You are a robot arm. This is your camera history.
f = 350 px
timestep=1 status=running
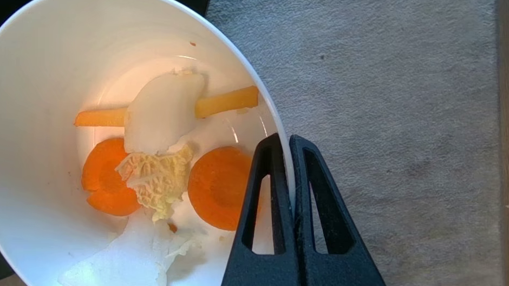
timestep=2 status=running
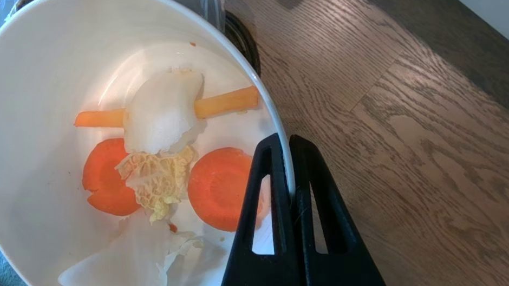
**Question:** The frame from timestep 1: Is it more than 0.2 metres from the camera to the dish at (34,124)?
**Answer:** No

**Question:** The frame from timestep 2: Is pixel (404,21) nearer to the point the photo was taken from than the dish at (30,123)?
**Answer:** No

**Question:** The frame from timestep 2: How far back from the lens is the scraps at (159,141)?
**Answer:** 0.14 metres

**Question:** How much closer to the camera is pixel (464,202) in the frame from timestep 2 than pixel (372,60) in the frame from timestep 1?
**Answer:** 0.13 metres

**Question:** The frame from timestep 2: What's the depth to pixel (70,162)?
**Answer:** 0.15 metres

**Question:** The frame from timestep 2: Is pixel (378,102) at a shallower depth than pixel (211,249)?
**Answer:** No

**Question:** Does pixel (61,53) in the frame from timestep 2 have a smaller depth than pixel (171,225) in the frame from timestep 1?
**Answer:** Yes

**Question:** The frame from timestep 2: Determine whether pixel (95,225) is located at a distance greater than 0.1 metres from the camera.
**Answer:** Yes

